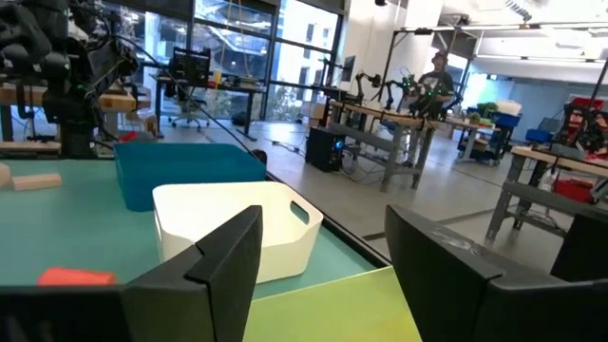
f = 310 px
gripper-frame in-plane end effector move to the red block at pixel [58, 275]:
Left 0.24 m, then down 0.14 m.
gripper approach offset of the red block at pixel [58, 275]:
0.14 m.
